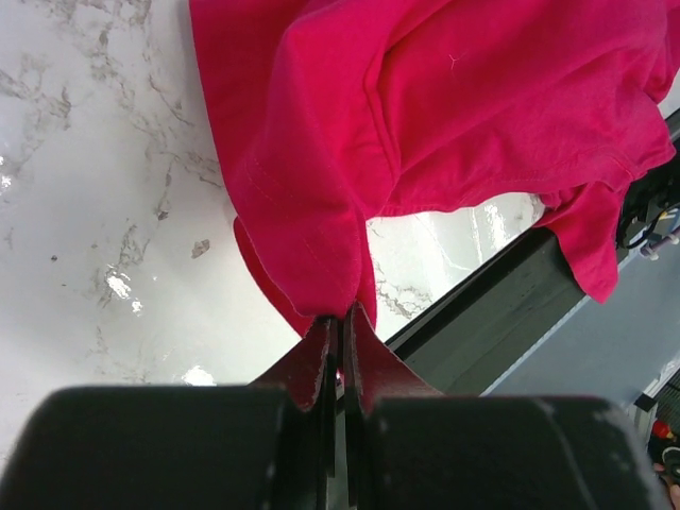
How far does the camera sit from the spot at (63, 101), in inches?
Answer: 6.0
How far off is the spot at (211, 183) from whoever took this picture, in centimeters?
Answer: 19.2
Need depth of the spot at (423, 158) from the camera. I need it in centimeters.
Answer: 23.7
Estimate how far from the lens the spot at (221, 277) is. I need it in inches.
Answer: 8.4
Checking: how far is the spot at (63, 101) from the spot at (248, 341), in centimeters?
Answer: 14.4
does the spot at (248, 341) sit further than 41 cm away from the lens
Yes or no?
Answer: no
